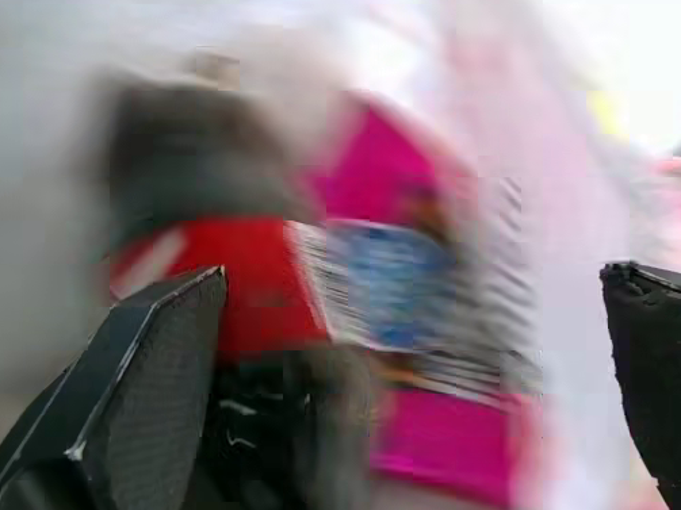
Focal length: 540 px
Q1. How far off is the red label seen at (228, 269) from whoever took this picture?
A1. ~10.7 centimeters.

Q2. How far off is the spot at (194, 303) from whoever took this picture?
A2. ~8.8 centimeters.

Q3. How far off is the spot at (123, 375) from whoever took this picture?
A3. ~6.6 centimeters.

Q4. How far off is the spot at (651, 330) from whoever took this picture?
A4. ~8.1 centimeters.

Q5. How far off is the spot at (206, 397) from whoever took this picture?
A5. ~9.1 centimeters.

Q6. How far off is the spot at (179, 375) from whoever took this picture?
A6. ~8.0 centimeters.

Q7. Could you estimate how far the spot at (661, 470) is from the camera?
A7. ~7.8 centimeters.

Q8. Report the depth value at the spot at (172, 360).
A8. ~7.8 centimeters.

